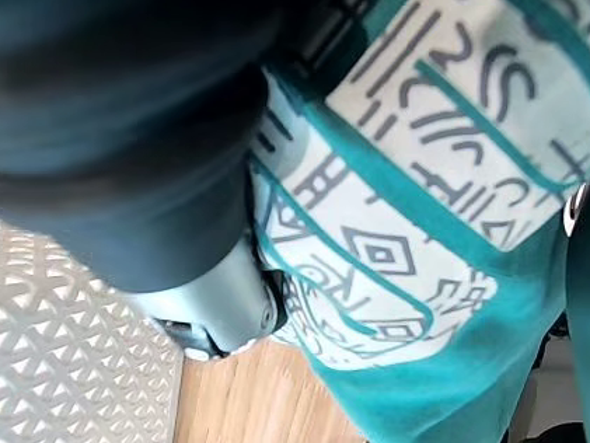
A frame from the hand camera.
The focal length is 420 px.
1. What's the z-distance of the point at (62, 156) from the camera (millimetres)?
52 millimetres
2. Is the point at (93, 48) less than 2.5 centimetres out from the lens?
nope
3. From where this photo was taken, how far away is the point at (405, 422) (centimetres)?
9.7 centimetres
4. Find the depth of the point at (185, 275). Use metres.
0.070 metres
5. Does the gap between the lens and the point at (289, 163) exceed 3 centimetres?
yep
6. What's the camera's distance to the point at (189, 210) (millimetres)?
62 millimetres
